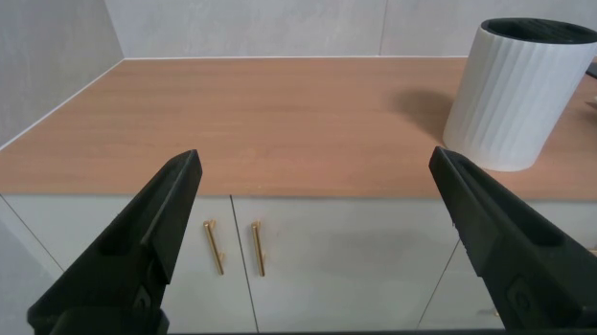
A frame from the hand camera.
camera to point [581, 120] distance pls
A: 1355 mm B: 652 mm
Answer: B
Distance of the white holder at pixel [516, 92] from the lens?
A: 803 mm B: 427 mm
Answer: B
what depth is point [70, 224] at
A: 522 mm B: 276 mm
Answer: A
